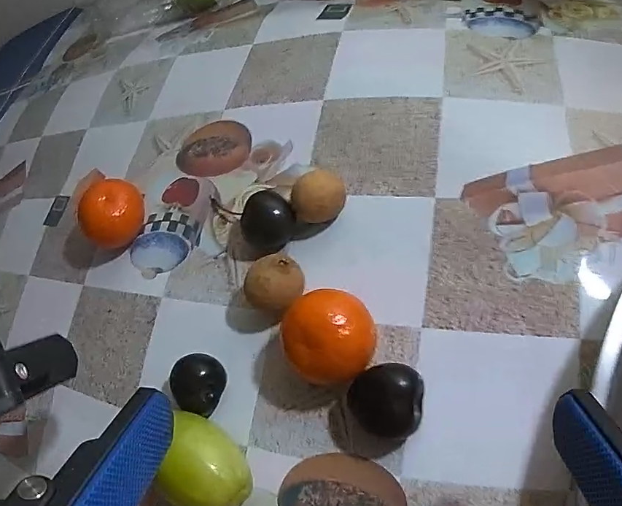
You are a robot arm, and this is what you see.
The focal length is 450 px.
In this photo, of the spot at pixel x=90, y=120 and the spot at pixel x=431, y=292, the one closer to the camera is the spot at pixel x=431, y=292.
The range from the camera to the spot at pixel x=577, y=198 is 178 mm.
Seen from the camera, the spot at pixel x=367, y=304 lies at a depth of 191 mm.
